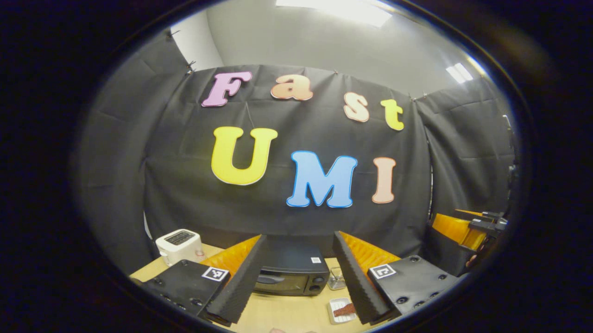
between the black electric oven at <291, 274> and the point at <219, 226> which is further from camera
Format: JSON -> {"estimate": "point at <219, 226>"}
I need to know which of the point at <278, 70> and the point at <188, 252> is farther from the camera. Format: JSON -> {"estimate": "point at <278, 70>"}
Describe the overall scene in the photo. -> A fisheye view shows a gripper with two dark and orange jaws over a light-coloured tabletop, with a black box-shaped appliance and a white appliance nearby. Behind them hangs a black cloth decorated with large colourful letters. A pale ceiling with bright lights is visible at the top.
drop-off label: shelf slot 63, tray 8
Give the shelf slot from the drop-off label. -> 63
What's the z-distance of the point at <350, 158> from the camera? [metres] Format: JSON -> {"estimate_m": 0.777}
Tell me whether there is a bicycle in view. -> No, there isn't.
